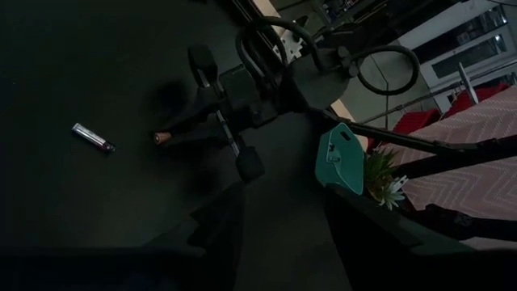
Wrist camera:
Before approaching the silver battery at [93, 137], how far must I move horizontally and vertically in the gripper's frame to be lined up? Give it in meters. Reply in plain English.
To center the silver battery at [93, 137] on the tool axis, the gripper moves 0.188 meters left and 0.029 meters down.
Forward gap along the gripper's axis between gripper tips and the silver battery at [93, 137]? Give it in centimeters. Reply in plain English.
Along the tool axis, the silver battery at [93, 137] sits beyond the tool tip by 16.5 centimeters.
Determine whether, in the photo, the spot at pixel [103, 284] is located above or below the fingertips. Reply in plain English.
In the photo, the spot at pixel [103, 284] is below the fingertips.
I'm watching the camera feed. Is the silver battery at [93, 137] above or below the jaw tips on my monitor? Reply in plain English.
The silver battery at [93, 137] appears above the jaw tips in the photo.
